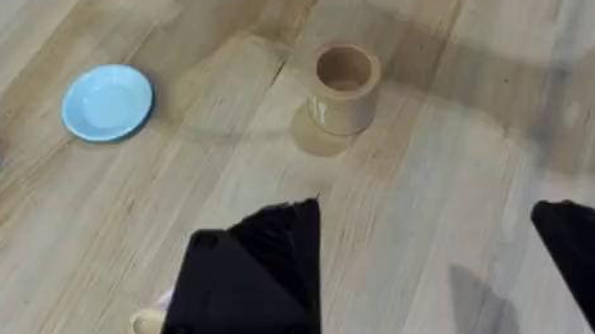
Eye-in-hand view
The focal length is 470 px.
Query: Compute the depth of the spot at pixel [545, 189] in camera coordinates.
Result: approximately 373 mm
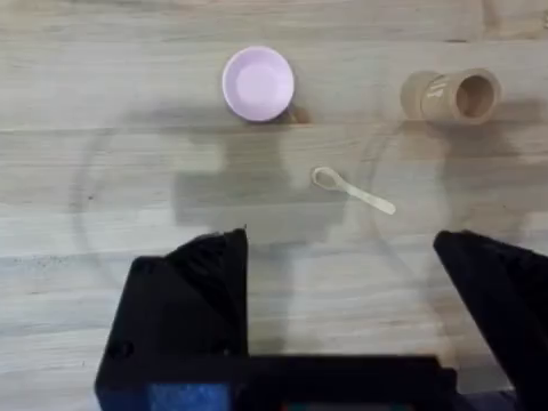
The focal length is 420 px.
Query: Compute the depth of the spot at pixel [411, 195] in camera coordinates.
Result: approximately 513 mm
